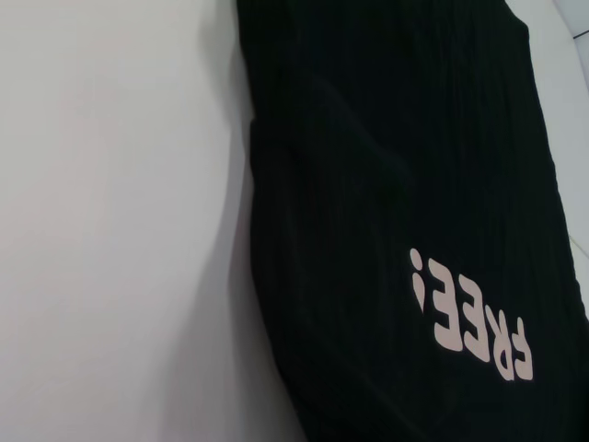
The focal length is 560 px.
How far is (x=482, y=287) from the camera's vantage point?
0.393 metres

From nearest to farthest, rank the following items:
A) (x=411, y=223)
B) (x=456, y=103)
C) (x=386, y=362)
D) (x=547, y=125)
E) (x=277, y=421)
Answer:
(x=277, y=421) < (x=386, y=362) < (x=411, y=223) < (x=456, y=103) < (x=547, y=125)

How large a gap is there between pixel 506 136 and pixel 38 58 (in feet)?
1.513

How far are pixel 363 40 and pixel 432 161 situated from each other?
0.095m

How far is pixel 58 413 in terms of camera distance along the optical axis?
0.149m

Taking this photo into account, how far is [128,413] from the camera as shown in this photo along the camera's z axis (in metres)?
0.164

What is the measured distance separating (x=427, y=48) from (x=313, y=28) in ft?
0.533

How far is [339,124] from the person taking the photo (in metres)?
0.254

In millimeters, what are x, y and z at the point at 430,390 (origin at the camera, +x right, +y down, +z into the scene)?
(74, 87, 294)

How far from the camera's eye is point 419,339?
30.0 centimetres

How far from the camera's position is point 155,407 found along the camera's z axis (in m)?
0.171

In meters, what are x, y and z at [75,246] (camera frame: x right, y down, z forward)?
(-0.063, 0.006, 0.166)

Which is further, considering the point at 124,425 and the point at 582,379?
the point at 582,379

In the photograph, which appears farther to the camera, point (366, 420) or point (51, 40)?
point (366, 420)

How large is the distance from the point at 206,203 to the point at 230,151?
31 millimetres

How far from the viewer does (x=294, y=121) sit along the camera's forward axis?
23.8 cm

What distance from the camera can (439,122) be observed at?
1.363ft

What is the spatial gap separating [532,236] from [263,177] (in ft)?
1.201

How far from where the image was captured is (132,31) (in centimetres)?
21.0

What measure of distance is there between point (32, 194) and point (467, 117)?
38.6 cm

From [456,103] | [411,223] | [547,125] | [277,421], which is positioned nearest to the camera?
[277,421]

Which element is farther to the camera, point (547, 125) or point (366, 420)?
point (547, 125)

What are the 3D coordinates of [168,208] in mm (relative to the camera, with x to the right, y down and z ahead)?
(-42, -6, 198)
